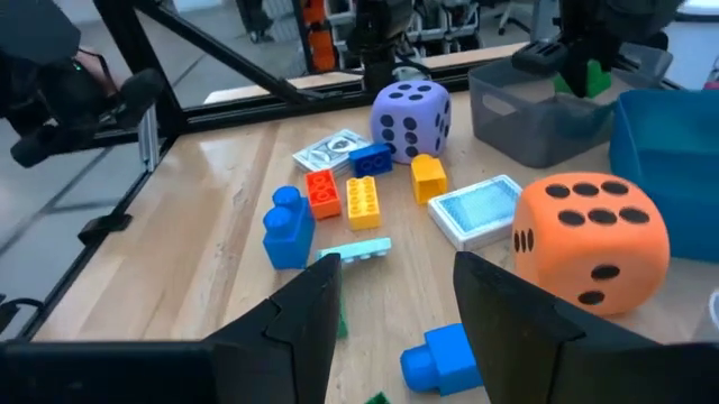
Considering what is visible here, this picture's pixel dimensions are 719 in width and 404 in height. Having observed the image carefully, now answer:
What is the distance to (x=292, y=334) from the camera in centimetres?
6.0

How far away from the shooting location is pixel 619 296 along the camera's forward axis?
9.72 inches

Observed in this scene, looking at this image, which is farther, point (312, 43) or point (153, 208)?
point (312, 43)

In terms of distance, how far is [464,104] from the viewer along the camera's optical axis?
0.560 metres

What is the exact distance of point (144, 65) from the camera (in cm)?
55.3

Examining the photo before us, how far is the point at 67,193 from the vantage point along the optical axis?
2185 millimetres

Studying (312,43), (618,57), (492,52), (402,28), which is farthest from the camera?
(312,43)

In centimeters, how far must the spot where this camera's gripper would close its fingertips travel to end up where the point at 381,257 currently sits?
23.9

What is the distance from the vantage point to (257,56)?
10.439 ft

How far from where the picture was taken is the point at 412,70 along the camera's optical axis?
0.615 meters

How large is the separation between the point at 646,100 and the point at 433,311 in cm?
33.0

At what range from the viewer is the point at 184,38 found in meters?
0.535

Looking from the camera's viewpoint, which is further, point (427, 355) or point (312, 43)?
point (312, 43)

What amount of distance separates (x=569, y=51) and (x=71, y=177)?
9.311ft

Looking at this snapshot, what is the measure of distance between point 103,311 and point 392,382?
28.5 cm

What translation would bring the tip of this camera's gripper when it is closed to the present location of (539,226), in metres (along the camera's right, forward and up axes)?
(0.111, 0.139, 0.003)

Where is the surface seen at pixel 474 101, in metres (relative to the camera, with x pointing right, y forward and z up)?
(0.139, 0.448, 0.126)

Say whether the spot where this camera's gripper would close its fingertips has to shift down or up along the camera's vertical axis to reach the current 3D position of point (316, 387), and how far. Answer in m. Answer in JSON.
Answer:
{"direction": "down", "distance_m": 0.019}

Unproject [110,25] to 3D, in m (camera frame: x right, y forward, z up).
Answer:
(-0.356, 0.511, 0.254)

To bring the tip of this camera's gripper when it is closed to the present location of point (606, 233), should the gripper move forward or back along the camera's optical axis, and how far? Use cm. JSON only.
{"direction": "forward", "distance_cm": 11.8}

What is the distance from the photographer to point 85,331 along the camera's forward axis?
12.98 inches

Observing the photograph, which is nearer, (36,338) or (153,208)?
(36,338)

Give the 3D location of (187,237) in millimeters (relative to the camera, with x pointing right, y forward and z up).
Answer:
(-199, 413, -38)

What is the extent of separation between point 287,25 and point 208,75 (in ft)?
3.661

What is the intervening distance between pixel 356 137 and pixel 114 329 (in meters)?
0.340

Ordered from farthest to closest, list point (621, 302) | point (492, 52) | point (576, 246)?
point (492, 52), point (621, 302), point (576, 246)

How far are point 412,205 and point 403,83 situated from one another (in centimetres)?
16.4
